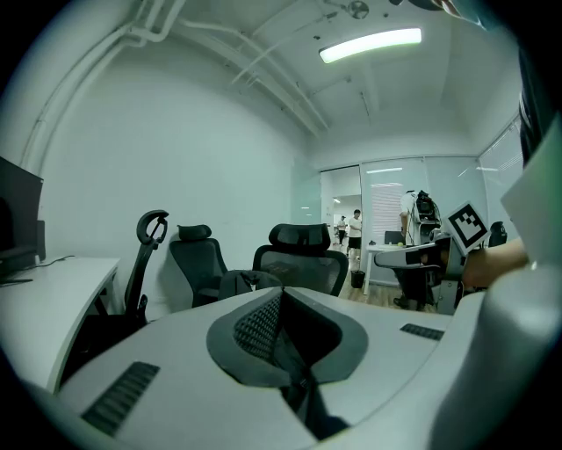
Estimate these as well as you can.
In terms of distance from the camera, does the spot at pixel (265, 197) exceed the spot at pixel (205, 244)? (yes/no)
Answer: yes
What's the z-distance of the spot at pixel (306, 120) from the camera? Answer in a sentence.
Answer: The camera is 2.58 m from the spot at pixel (306, 120).
i need the depth for the spot at pixel (300, 218)
Answer in a sentence.
Answer: The depth is 2.76 m.
